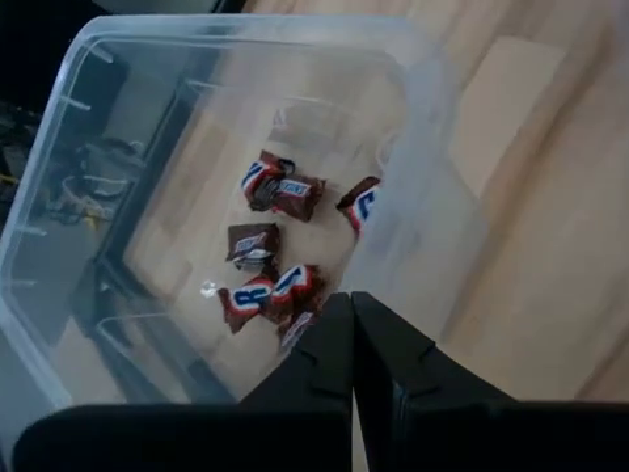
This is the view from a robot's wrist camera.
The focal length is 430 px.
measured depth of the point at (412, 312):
257 millimetres
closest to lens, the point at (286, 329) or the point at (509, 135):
the point at (509, 135)
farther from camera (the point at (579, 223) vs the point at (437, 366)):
the point at (579, 223)
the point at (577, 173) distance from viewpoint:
221 millimetres
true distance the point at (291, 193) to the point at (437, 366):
253 millimetres
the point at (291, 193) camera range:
312 millimetres
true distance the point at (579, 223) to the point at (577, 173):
26 millimetres
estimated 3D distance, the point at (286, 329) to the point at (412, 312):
89 millimetres
